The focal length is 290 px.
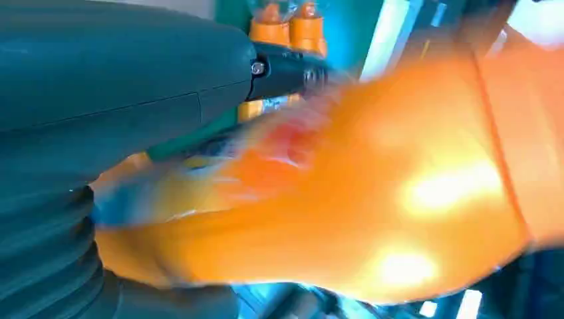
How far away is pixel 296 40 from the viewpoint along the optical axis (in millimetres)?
399

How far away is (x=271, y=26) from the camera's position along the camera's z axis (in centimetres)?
34.8

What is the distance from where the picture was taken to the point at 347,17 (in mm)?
579

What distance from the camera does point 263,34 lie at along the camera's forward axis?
0.349 metres

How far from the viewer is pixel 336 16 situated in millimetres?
545

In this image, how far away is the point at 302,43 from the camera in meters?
0.401

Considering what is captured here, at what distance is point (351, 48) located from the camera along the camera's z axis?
2.084 feet

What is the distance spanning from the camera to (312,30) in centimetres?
40.2
